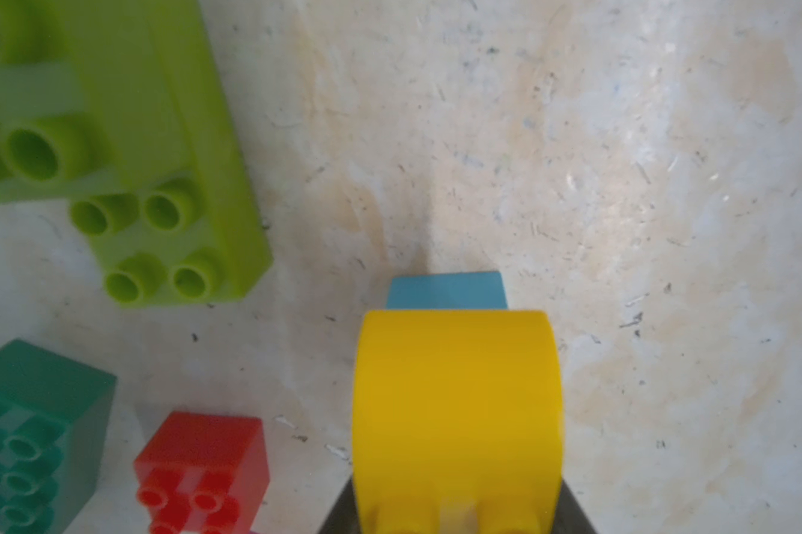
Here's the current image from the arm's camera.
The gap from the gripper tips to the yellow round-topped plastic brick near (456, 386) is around 42 mm.
